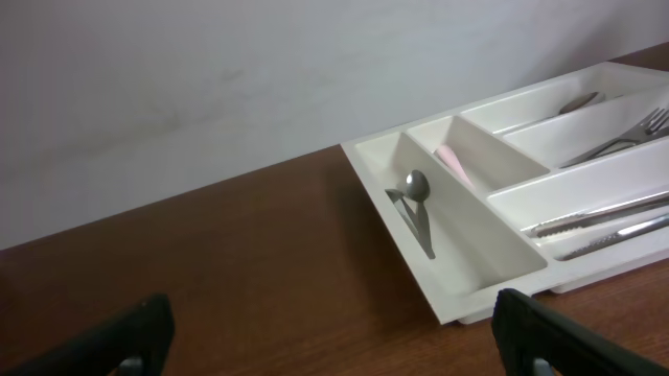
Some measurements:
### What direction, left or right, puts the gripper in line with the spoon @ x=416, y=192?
Right

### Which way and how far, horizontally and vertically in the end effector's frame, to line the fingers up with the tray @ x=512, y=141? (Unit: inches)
Right by 8.6 in and down by 2.3 in

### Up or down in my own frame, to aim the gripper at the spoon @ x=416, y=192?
Down

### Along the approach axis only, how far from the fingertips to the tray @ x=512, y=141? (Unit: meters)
Roughly 0.328 m

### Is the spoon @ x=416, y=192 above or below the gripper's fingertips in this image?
Above

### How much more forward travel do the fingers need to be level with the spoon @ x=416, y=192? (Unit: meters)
Roughly 0.307 m

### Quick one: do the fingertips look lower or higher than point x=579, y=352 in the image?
Higher

